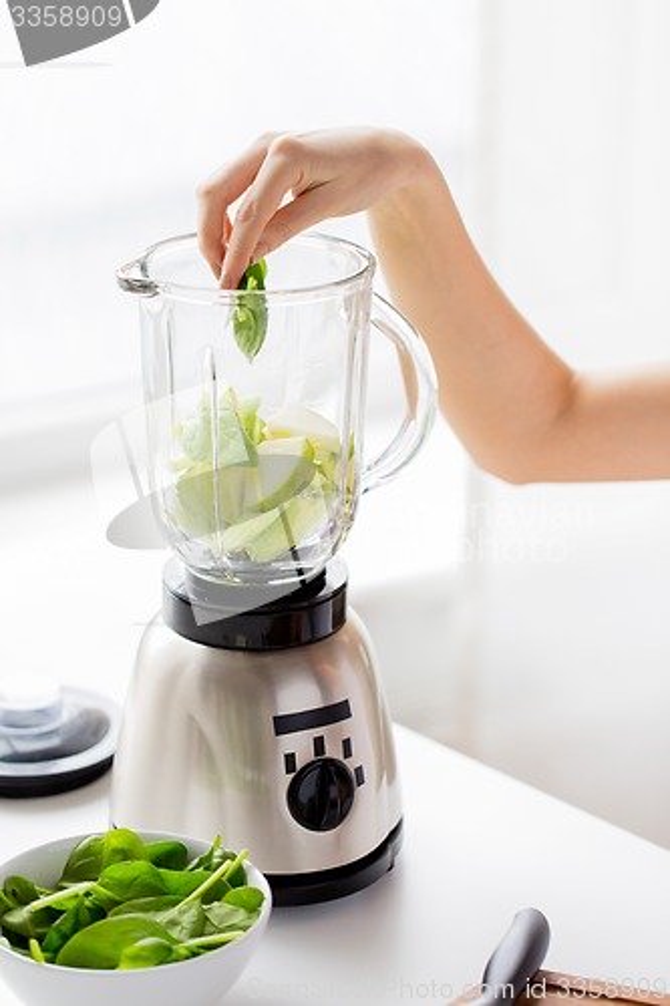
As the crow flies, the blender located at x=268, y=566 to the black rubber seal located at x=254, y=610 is 3 cm.
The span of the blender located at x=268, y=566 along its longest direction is 37 cm.
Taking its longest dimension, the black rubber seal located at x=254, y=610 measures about 10 cm.
